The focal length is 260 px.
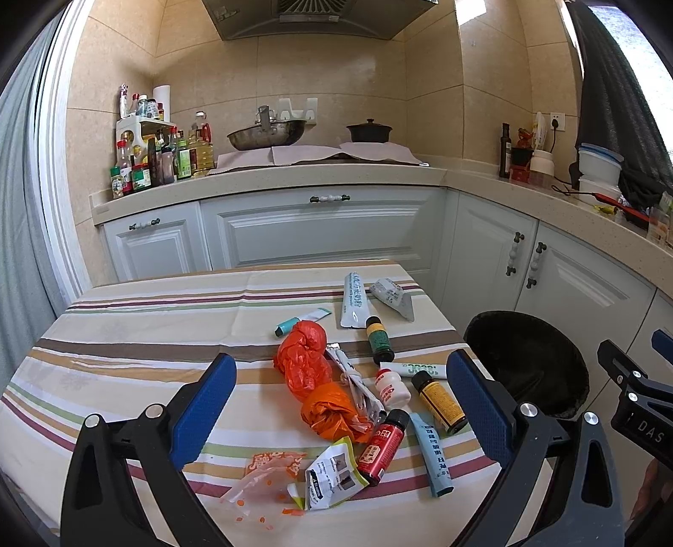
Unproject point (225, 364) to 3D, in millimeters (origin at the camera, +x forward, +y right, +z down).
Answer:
(100, -48, 39)

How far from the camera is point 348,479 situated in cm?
13.7

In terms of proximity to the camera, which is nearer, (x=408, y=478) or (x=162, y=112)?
(x=408, y=478)

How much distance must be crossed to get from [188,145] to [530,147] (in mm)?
1395

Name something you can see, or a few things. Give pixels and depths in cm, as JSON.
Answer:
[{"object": "yellow-label bottle", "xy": [439, 401], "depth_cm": 20.0}, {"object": "green-label bottle", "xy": [378, 340], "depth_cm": 27.9}, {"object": "black pot", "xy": [370, 129], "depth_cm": 93.3}, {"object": "striped table", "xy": [125, 338], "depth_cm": 29.3}, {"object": "white bottle", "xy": [390, 386], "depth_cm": 21.6}, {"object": "wok", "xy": [267, 134], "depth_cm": 80.1}]

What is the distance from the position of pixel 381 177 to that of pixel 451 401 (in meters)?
0.695

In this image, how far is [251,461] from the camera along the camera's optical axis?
6.53 inches

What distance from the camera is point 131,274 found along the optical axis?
0.703 meters

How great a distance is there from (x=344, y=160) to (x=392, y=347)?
643 mm

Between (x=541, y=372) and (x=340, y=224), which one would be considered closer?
(x=541, y=372)

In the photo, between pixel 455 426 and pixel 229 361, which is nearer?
pixel 229 361

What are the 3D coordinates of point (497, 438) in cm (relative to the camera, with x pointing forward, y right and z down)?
(5.9, 5.2, 5.2)

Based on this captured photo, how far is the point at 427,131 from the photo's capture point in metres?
1.045

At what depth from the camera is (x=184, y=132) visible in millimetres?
1004

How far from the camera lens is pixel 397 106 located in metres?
1.162

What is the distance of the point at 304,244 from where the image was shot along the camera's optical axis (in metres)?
0.819

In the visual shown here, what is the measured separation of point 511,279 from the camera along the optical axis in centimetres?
58.9

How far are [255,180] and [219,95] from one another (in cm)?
76.2
